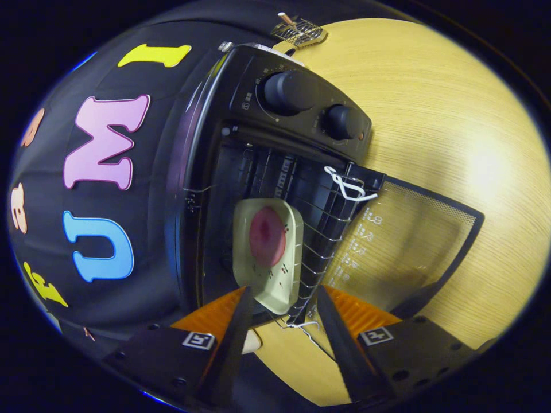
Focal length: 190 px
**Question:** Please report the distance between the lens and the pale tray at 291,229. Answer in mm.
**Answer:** Approx. 188 mm.

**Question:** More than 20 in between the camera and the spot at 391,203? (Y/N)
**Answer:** N.

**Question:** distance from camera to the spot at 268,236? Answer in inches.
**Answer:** Approx. 8.8 in.

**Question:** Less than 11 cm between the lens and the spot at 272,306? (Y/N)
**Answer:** N.

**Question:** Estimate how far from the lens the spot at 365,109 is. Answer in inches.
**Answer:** Approx. 8.3 in.

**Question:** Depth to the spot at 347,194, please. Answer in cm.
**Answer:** Approx. 17.0 cm.

